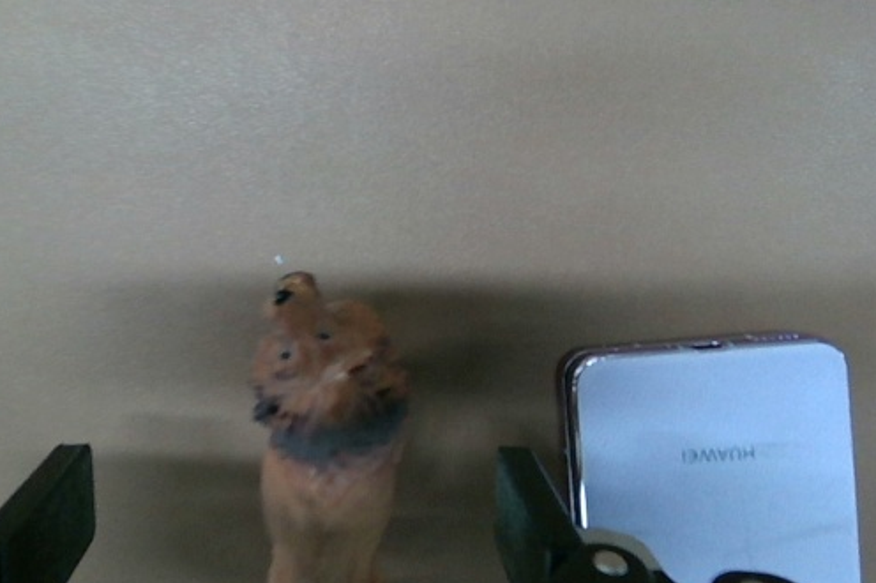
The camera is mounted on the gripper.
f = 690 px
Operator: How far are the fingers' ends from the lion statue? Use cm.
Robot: The Euclidean distance from the gripper fingertips to the lion statue is 2.3 centimetres.
